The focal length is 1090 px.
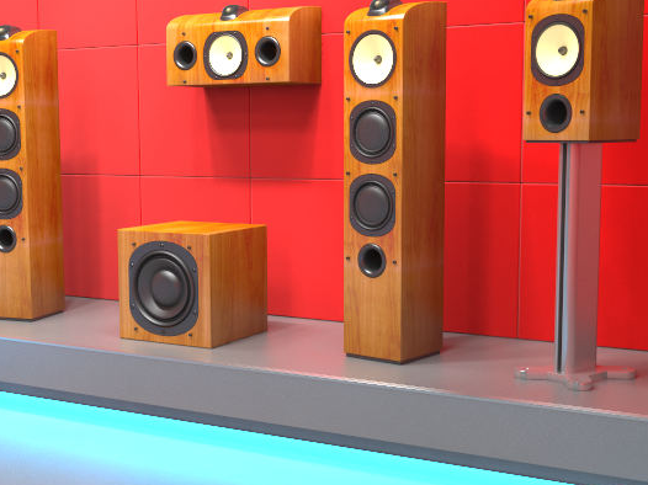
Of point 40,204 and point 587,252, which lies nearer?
point 587,252

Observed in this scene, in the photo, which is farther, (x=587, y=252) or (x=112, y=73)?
(x=112, y=73)

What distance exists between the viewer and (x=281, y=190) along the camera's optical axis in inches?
154

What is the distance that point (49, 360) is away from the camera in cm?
346

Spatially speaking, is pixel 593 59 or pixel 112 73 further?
pixel 112 73

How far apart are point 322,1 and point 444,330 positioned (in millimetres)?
1194

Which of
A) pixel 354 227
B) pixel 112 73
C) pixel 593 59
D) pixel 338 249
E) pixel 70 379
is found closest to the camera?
pixel 593 59

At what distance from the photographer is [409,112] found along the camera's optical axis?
3.11m

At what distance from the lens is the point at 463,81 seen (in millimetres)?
3562

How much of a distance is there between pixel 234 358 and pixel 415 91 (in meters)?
0.94

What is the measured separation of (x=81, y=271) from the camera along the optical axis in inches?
172

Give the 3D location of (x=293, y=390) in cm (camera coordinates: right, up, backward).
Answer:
(-8, -41, -304)

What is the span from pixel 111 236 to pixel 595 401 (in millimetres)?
2194

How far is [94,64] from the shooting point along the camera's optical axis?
4251mm

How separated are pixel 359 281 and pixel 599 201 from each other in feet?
2.33

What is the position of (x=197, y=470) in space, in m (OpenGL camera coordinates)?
(-0.35, -0.63, -2.97)

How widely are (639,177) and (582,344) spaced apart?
632mm

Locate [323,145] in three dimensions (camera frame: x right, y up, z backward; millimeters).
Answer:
(-4, 336, -3817)

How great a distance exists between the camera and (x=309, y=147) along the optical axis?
3842 millimetres

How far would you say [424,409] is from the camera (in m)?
2.87

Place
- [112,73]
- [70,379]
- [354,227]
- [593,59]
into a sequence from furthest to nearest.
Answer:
[112,73] → [70,379] → [354,227] → [593,59]

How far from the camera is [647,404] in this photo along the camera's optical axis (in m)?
2.74

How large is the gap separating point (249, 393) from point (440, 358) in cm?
58
